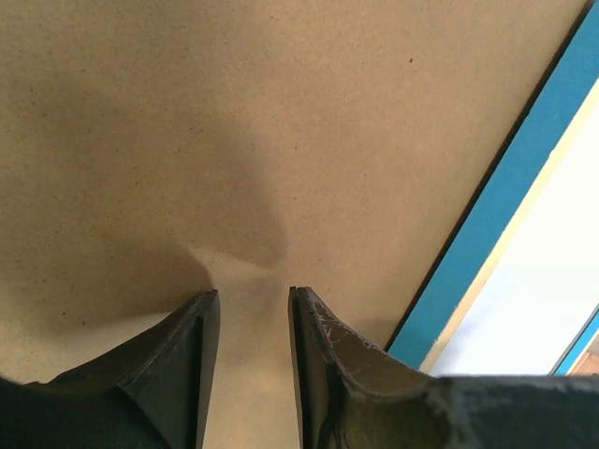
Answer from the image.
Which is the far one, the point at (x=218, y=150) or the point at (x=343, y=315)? The point at (x=343, y=315).
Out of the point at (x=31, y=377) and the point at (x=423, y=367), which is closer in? The point at (x=31, y=377).
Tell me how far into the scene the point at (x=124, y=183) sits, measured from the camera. 4.5 in.
